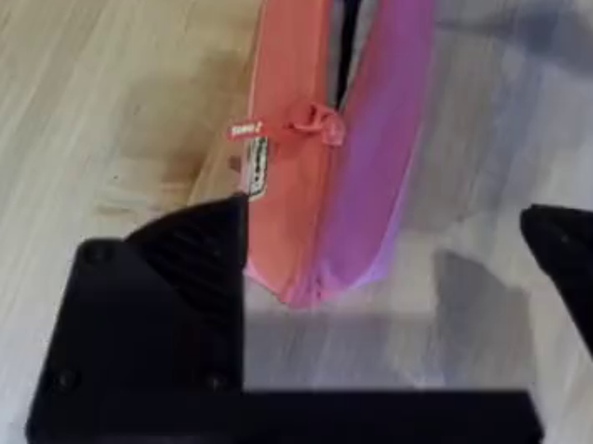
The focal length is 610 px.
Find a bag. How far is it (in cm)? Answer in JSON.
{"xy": [329, 132], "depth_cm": 23.4}
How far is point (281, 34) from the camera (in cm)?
27.2
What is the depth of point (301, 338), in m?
0.307
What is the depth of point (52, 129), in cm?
34.2
